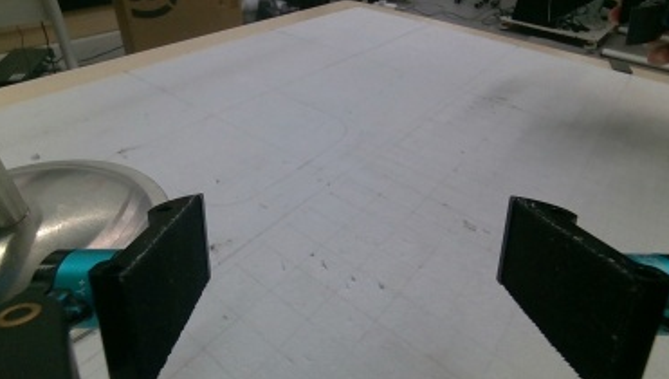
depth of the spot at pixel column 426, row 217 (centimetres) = 23.9
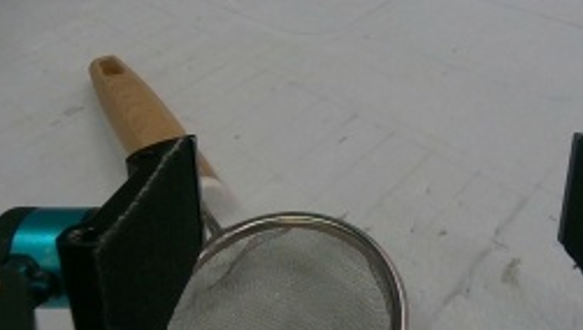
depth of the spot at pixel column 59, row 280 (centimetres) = 7.0
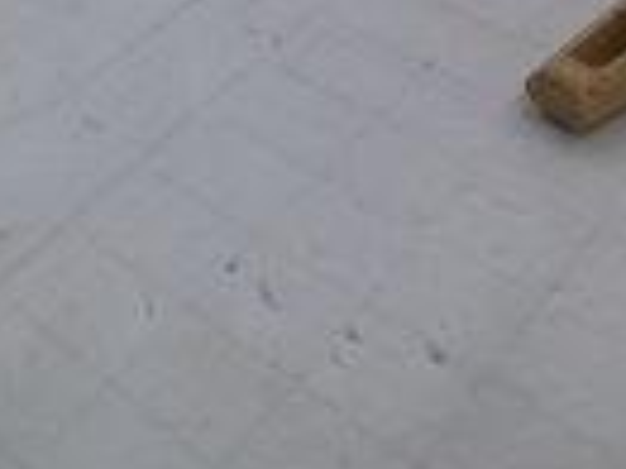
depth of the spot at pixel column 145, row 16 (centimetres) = 23.9
